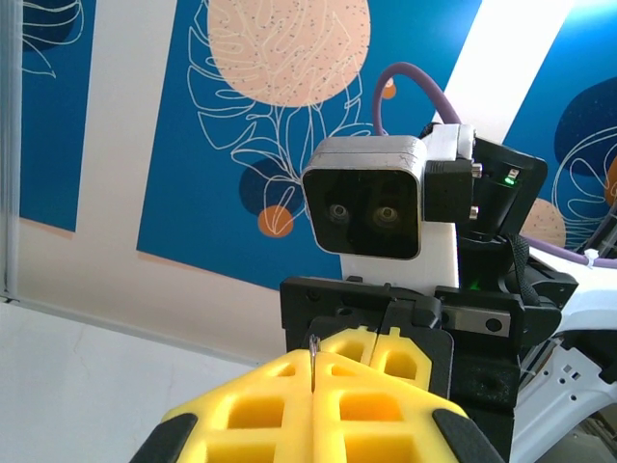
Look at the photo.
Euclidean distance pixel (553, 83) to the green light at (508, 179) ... 506 mm
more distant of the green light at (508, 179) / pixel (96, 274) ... pixel (96, 274)
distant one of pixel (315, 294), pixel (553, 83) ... pixel (553, 83)
